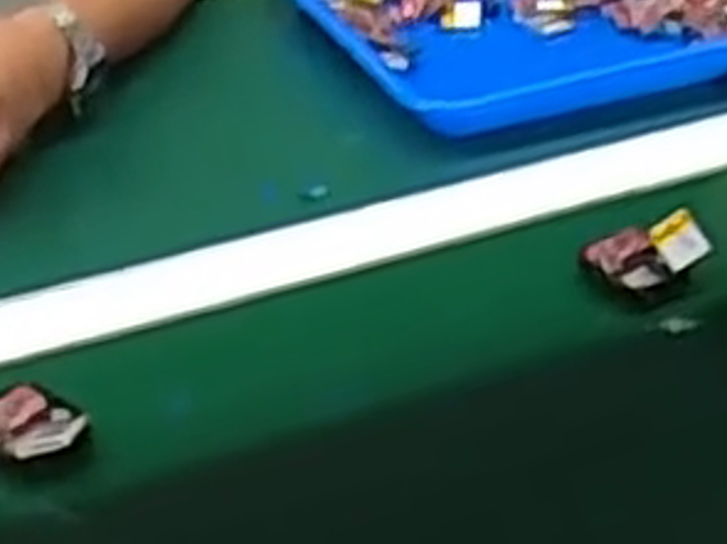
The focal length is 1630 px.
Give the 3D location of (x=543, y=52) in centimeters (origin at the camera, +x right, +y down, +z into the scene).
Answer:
(9.9, -12.0, 89.8)

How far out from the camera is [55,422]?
618 millimetres

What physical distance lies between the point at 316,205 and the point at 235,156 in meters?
0.059

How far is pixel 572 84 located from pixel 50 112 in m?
0.266

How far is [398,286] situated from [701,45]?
28.0cm

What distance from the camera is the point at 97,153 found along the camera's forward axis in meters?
0.822

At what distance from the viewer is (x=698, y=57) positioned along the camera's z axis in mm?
879

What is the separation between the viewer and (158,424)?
0.639 metres

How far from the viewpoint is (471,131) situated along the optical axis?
0.804 m

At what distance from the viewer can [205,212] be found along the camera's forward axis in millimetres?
773

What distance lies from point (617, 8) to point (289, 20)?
188 millimetres

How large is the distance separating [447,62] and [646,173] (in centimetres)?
14.8

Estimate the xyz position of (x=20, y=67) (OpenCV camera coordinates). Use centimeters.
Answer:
(-15.9, -9.5, 76.8)

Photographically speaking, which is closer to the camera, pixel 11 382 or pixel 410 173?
pixel 11 382

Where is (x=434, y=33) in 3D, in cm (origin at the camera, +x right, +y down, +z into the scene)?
(4.0, -13.4, 92.3)

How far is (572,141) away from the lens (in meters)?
0.825

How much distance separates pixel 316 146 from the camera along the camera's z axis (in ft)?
2.677

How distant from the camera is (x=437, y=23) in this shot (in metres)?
0.933

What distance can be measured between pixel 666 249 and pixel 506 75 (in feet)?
0.634
